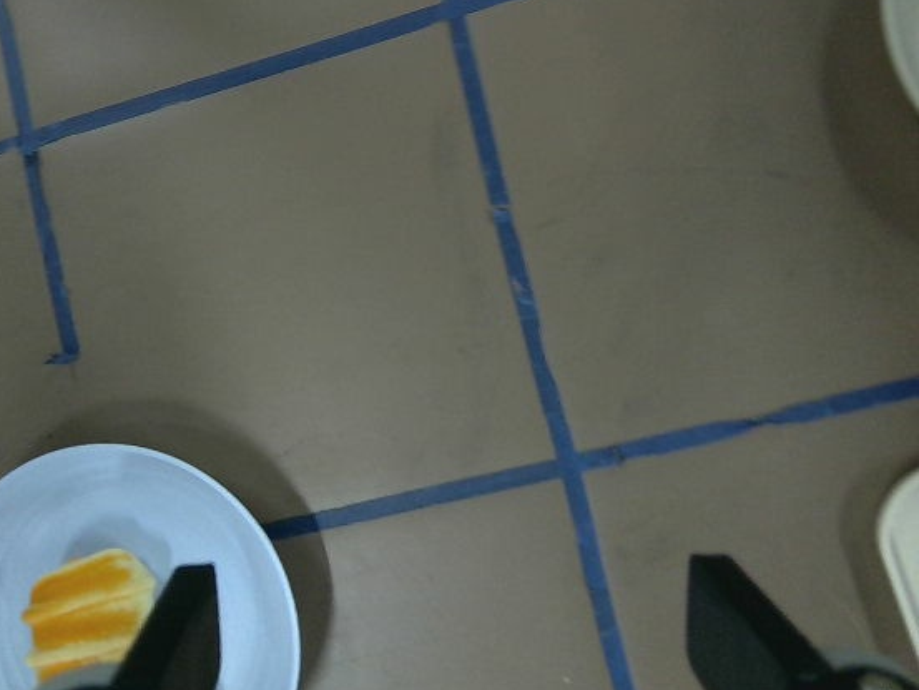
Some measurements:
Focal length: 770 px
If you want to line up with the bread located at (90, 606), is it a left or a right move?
left
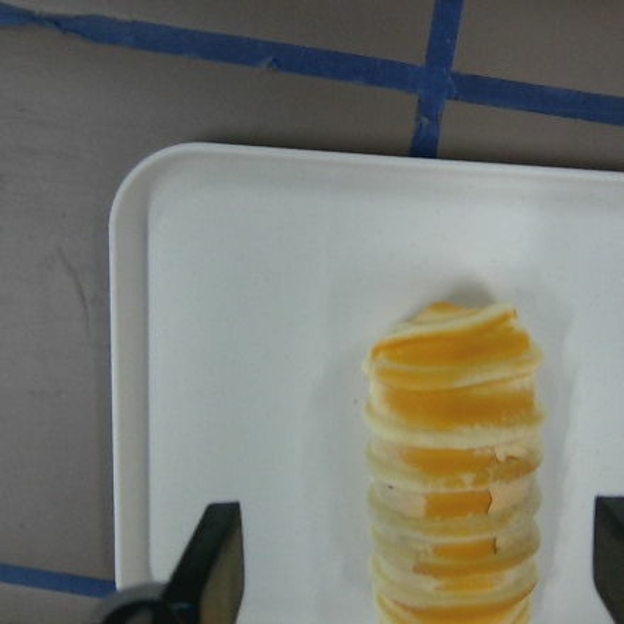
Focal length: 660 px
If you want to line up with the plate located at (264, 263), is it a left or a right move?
left
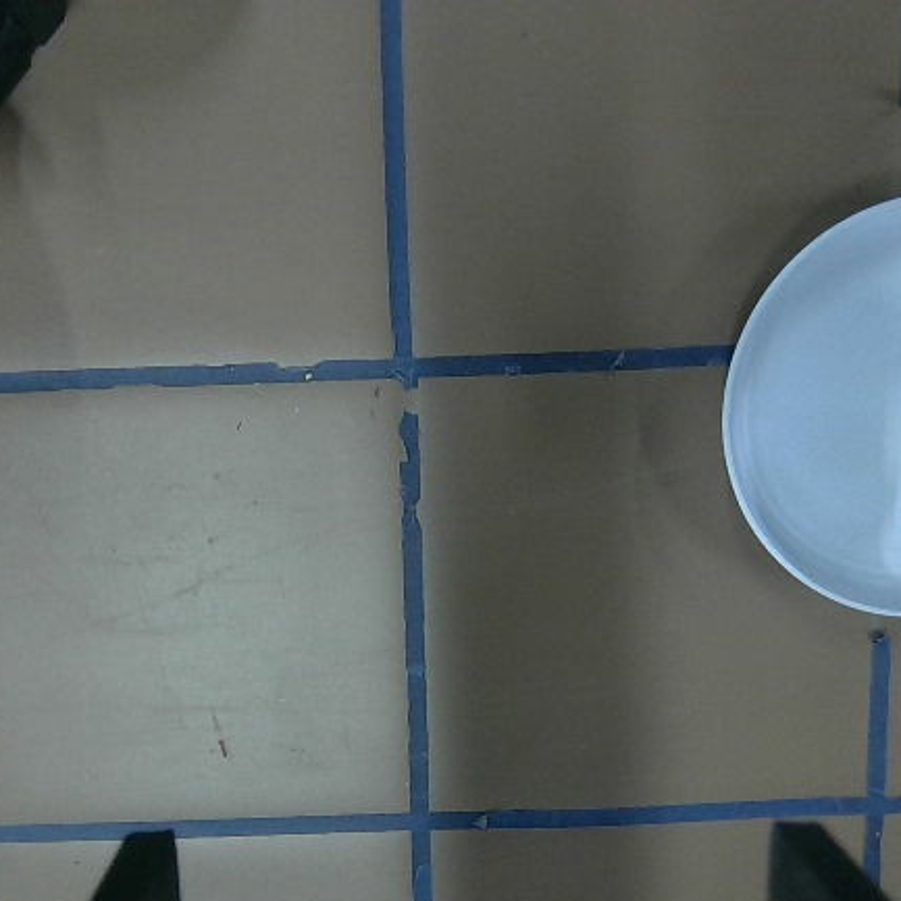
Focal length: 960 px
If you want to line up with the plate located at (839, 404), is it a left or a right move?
right
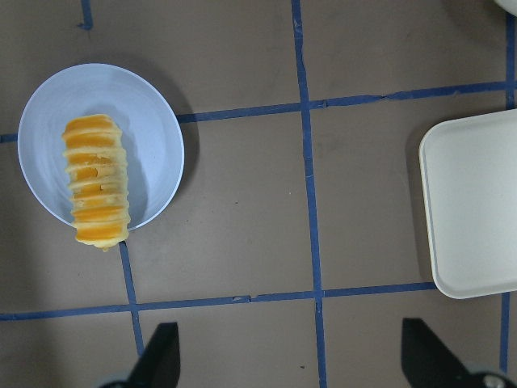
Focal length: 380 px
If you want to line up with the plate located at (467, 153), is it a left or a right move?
right
